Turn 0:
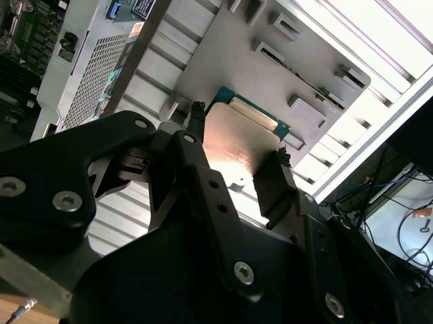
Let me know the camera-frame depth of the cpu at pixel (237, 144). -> 14.6 cm.
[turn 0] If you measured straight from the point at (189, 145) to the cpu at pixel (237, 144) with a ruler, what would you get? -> 4.8 cm.
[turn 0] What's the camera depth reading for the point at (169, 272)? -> 6.3 cm.
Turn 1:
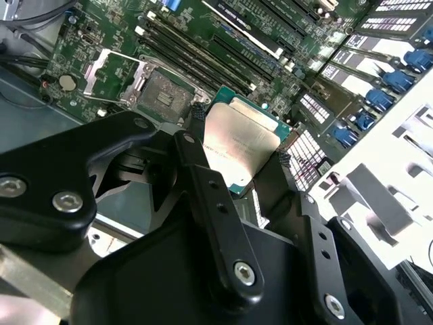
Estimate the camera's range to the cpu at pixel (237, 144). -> 14.5 cm.
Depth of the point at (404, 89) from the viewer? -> 21.4 cm.
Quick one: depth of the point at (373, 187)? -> 36.5 cm.
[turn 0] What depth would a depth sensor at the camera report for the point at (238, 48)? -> 34.0 cm.
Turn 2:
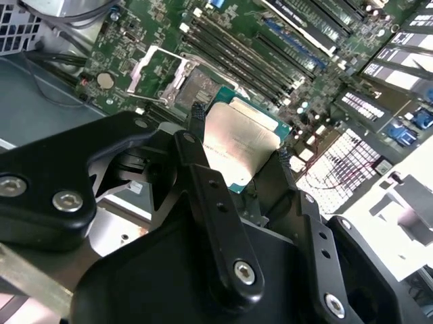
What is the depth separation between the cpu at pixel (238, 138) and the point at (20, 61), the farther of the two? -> 17.9 cm.
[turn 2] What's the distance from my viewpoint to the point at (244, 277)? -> 6.2 cm.
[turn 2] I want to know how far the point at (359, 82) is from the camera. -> 29.5 cm.
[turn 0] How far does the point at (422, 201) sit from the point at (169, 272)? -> 162.6 cm.
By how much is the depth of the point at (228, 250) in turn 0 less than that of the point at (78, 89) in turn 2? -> 27.7 cm.
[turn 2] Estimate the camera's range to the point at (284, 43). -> 31.6 cm.
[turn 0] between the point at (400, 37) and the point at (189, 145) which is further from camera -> The point at (400, 37).
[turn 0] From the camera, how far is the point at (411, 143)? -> 111.7 cm.
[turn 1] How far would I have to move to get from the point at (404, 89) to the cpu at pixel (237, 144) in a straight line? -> 16.4 cm.
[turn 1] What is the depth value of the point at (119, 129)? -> 9.7 cm.
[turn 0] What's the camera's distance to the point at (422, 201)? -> 130.9 cm.
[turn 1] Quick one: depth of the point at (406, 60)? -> 21.8 cm.
